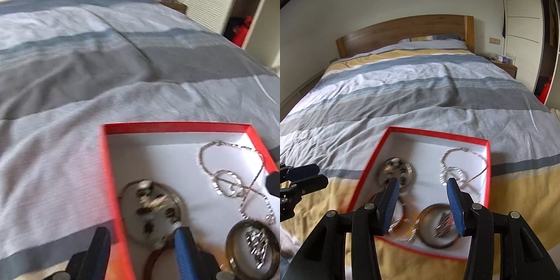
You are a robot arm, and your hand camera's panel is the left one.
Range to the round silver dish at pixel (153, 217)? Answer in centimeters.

About 22.5 cm.

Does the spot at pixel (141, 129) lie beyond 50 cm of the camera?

No.

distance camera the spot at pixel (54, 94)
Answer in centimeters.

About 32.9 cm.

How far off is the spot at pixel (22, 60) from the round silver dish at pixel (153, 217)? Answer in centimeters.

About 37.4 cm.

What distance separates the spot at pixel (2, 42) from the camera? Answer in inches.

About 18.1 in.

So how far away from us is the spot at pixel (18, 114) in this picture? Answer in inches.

About 11.4 in.

